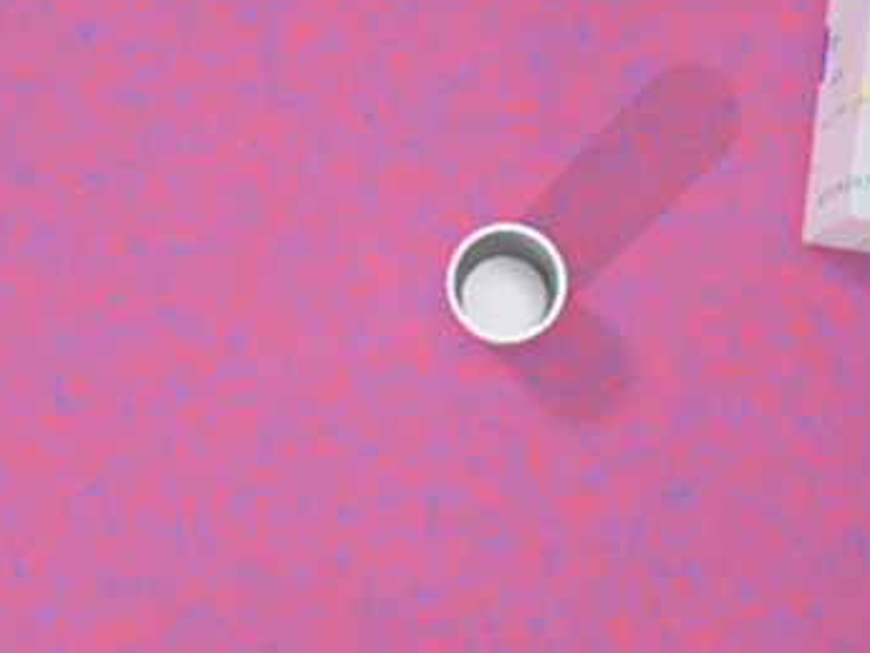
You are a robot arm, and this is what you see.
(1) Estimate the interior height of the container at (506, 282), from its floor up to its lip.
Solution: 5.6 cm
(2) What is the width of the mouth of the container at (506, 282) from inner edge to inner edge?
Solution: 4.4 cm
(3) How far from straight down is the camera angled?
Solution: 6 degrees
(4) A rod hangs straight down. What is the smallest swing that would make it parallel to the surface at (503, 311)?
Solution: 90 degrees
